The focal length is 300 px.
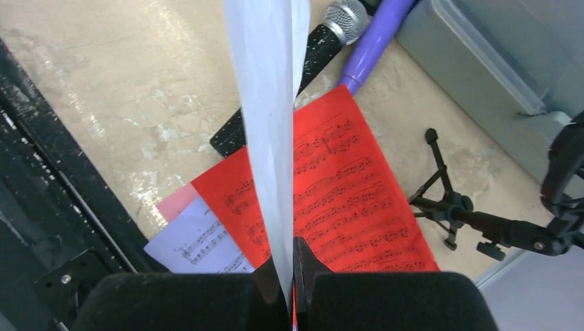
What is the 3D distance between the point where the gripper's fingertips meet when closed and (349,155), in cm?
22.4

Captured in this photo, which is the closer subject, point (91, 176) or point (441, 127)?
point (91, 176)

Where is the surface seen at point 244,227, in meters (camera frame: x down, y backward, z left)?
(0.071, -0.360, 0.063)

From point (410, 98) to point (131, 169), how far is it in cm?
35.9

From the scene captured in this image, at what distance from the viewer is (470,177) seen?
0.424m

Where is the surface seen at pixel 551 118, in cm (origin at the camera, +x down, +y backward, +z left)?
(-4.9, -28.7, -24.8)

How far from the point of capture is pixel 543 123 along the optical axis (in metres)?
0.297

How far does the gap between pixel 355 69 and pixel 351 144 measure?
8.6 cm

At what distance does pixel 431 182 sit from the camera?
37.5 cm

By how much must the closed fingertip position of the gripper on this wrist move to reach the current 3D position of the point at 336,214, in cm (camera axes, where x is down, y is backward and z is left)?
(2.0, -22.4, -5.1)

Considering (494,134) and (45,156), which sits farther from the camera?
(494,134)

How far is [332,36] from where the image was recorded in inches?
13.02

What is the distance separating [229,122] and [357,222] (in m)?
0.191

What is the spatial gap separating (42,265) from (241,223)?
8.68 inches

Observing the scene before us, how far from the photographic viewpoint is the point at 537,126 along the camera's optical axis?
306 millimetres

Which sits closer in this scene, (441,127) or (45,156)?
(45,156)

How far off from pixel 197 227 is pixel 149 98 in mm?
159

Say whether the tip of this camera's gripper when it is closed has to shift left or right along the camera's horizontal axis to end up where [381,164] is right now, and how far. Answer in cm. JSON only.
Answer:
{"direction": "right", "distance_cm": 9.9}

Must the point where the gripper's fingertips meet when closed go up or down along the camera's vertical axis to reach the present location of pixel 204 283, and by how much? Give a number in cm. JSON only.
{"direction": "up", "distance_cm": 2.3}

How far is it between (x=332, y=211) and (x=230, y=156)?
0.462 feet

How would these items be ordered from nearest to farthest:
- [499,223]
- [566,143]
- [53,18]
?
1. [566,143]
2. [499,223]
3. [53,18]

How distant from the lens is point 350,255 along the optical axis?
1.217 ft

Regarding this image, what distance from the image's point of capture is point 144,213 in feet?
1.141

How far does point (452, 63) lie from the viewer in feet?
1.084

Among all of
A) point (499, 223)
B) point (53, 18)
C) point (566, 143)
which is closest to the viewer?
point (566, 143)

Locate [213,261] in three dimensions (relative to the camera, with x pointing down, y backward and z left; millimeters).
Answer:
(112, -365, 102)

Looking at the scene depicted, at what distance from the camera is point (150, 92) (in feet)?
1.112
